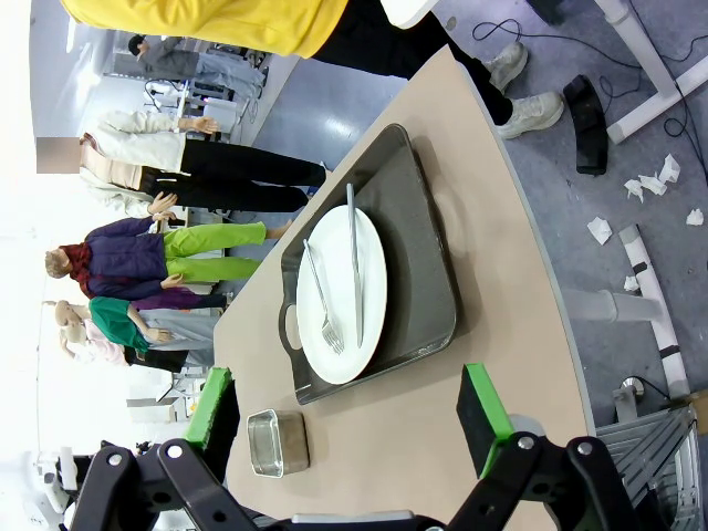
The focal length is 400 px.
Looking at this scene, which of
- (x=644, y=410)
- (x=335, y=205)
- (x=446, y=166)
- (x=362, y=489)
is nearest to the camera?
(x=446, y=166)

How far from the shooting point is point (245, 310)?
1037mm

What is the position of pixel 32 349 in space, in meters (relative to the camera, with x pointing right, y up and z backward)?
(-3.778, -0.896, -3.546)

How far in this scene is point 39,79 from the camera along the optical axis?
2962 millimetres

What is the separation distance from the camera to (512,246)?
35.7cm

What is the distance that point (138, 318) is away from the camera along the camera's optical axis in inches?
91.67

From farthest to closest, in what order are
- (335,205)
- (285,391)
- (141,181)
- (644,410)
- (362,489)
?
(141,181) > (644,410) > (285,391) > (335,205) > (362,489)

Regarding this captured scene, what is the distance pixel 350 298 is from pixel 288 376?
29.1 cm

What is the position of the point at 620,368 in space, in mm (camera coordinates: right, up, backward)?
(813, -295, -1015)

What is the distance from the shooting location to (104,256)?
7.657ft

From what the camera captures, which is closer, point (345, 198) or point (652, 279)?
point (345, 198)

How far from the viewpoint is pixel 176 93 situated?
401.3 cm

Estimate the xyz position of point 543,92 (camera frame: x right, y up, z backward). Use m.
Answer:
(0.699, 0.667, -1.265)

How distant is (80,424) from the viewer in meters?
3.54

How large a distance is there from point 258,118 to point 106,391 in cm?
354.5

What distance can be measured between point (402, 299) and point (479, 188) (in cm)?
16.5

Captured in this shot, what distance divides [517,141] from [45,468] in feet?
5.62

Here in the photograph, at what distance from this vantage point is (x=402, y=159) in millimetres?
504

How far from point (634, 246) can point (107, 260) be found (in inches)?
111.59

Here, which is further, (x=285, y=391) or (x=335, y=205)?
(x=285, y=391)

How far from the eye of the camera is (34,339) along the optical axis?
361.1 cm

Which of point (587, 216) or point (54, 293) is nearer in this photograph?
point (587, 216)

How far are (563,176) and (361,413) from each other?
3.665 ft
